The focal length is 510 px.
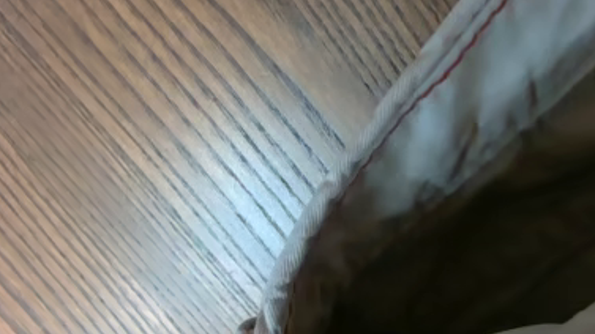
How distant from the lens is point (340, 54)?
149 mm

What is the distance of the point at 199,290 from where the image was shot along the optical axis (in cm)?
19.5

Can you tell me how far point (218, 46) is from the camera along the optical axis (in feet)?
0.528

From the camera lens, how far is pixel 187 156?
0.581 ft

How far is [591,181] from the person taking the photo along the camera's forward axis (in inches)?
5.07

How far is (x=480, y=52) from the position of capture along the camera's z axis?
0.394 ft

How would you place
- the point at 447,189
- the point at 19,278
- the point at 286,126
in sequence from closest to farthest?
the point at 447,189 < the point at 286,126 < the point at 19,278

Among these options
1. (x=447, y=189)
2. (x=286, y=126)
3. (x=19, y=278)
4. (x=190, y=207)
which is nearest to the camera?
(x=447, y=189)

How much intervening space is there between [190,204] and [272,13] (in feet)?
0.237

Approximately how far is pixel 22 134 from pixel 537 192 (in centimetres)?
18.0

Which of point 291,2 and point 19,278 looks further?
point 19,278

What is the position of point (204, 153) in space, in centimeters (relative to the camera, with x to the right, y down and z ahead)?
(-3.1, -0.4, 17.5)

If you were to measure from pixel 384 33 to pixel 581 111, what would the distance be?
5.5 centimetres

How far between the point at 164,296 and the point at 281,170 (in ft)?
0.253

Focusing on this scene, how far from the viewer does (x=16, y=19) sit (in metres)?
0.182

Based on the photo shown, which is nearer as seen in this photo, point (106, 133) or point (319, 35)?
point (319, 35)

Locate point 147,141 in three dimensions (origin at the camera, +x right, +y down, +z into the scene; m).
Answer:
(-0.052, -0.009, 0.181)

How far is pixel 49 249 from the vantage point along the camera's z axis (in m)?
0.214

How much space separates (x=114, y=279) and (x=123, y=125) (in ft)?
0.219

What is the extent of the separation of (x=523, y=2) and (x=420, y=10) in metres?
0.029

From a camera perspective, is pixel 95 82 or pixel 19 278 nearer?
pixel 95 82

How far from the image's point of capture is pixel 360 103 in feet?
0.498

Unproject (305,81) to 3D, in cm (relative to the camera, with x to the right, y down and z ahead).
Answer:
(0.3, -2.5, 15.5)
